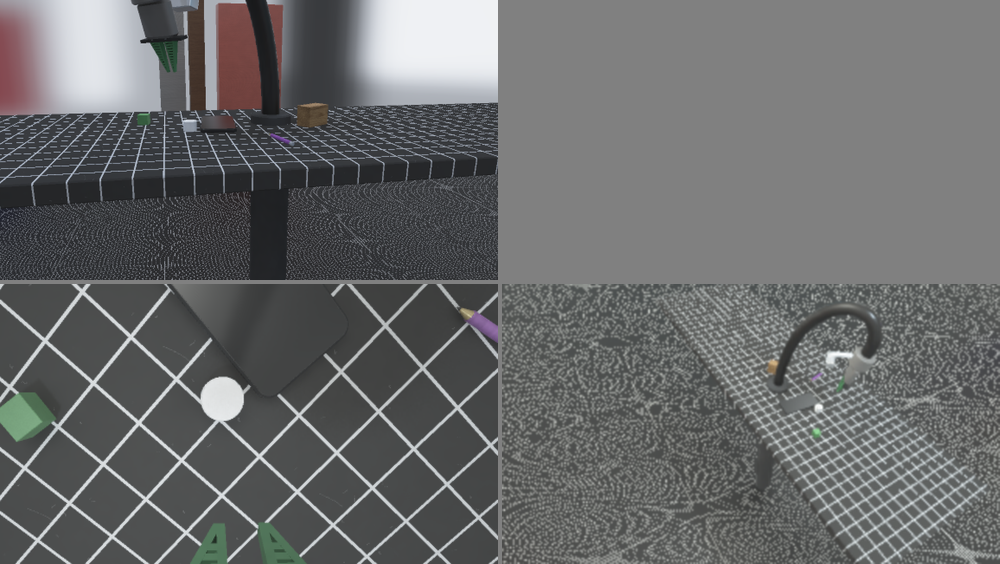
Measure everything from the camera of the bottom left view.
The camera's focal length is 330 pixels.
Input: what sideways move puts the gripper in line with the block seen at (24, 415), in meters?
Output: Left by 0.126 meters
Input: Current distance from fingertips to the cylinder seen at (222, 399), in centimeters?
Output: About 10.6 centimeters
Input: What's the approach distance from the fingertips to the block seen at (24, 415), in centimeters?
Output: About 9.7 centimeters
